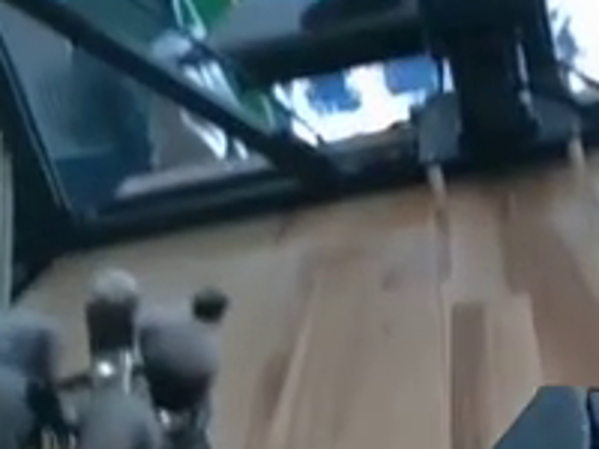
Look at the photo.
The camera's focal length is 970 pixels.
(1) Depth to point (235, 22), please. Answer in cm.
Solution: 132.6
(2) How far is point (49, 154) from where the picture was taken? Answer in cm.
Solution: 79.7
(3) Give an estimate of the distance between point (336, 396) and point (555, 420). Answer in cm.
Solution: 40.0
